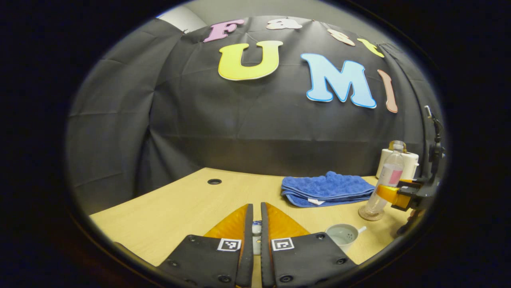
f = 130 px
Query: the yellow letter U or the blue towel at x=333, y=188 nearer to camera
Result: The nearer one is the blue towel.
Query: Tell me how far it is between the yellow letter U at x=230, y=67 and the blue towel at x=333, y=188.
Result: ~71.3 cm
